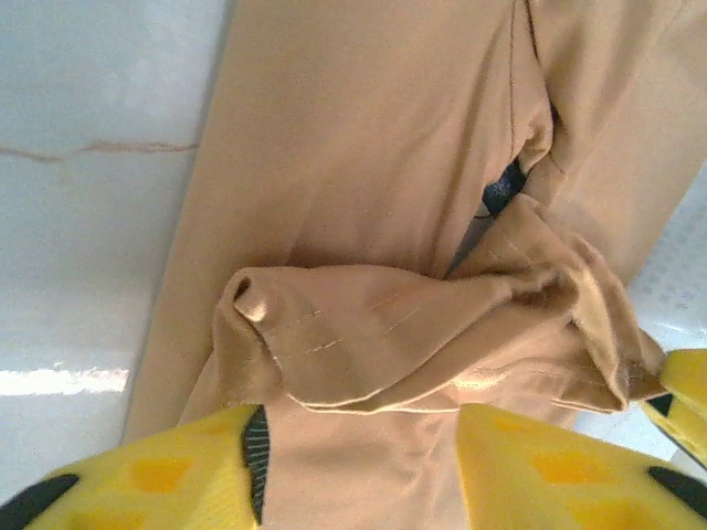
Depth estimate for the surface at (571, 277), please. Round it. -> 6 inches
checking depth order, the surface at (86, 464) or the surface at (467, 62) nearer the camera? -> The surface at (86, 464)
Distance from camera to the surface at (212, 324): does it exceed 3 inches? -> Yep
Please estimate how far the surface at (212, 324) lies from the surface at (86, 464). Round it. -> 2 inches
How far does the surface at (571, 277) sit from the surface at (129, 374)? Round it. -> 6 inches
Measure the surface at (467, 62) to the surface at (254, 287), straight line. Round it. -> 3 inches
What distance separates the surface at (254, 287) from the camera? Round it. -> 4 inches
